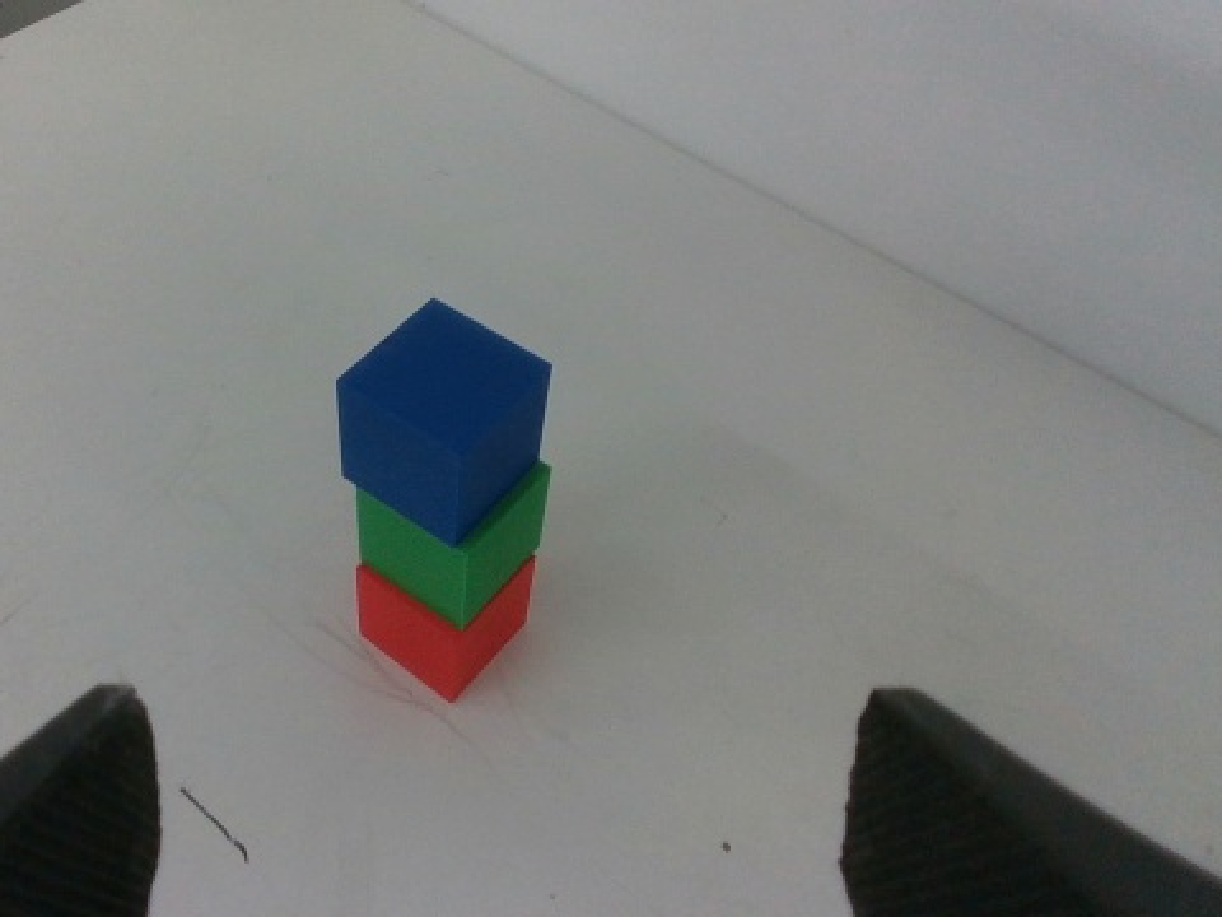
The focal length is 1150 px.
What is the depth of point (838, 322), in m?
0.61
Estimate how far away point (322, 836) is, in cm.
43.4
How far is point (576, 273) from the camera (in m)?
0.62
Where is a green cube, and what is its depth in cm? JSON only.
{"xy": [451, 574], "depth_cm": 39.9}
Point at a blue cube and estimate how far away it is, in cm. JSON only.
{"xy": [444, 393], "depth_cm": 36.1}
